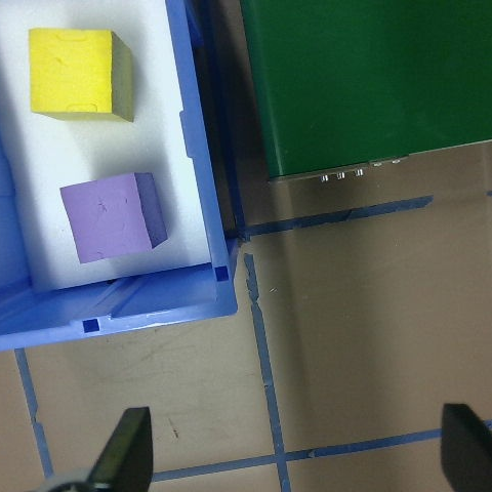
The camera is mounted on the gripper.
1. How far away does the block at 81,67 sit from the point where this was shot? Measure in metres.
About 0.348 metres.
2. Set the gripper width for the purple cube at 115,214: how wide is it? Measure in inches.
Around 2.9 inches, I'd say.
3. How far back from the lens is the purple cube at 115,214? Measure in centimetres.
That's 36.2 centimetres.
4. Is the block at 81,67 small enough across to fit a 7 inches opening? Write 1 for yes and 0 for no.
1
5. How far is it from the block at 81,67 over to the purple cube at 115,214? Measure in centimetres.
Straight line: 11.0 centimetres.
